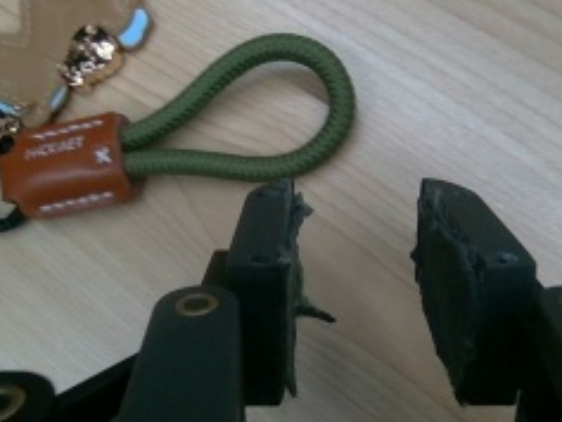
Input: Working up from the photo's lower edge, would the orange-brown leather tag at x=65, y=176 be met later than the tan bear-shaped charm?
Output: No
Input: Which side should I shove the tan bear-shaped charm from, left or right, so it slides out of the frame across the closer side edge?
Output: Right
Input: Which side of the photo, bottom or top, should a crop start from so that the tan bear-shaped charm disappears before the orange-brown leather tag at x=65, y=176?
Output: Top
